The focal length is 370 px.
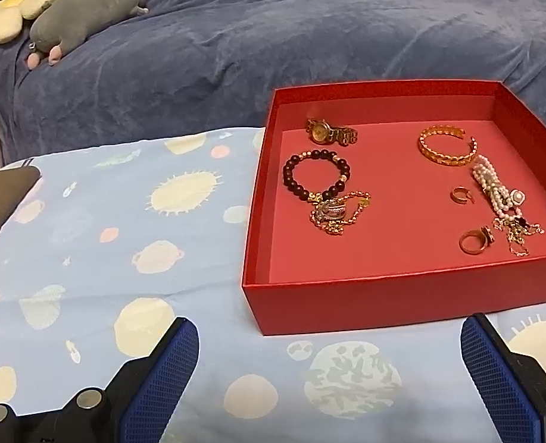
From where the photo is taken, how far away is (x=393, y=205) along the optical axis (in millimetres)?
273

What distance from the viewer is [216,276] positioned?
0.247m

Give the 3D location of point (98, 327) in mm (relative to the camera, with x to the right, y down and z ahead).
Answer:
(-124, 72, 230)

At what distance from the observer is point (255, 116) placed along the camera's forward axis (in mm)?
795

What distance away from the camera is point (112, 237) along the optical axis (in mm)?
295

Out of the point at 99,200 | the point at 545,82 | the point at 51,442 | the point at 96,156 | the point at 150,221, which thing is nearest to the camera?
the point at 51,442

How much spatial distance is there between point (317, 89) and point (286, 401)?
0.928 feet

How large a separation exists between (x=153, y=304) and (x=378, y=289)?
0.150 metres

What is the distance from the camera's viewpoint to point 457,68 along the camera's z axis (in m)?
0.653

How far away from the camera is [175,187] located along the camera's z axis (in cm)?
33.1

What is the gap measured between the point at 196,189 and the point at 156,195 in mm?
40

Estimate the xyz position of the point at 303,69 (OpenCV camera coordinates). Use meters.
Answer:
(0.056, -0.317, 0.724)

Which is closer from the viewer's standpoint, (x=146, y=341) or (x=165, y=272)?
(x=146, y=341)

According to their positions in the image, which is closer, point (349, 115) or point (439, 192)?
point (439, 192)

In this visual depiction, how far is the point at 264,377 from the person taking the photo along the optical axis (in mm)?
191

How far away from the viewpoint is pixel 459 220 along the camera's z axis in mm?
250

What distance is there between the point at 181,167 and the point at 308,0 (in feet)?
2.368

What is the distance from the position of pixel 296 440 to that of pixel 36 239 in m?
0.300

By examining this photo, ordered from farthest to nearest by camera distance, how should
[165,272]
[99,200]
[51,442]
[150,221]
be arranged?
[99,200], [150,221], [165,272], [51,442]

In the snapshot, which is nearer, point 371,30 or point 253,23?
point 371,30

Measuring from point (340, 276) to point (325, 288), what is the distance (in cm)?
6.3

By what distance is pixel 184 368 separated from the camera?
4.14 inches

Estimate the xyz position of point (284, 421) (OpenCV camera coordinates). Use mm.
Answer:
(3, 103, 170)
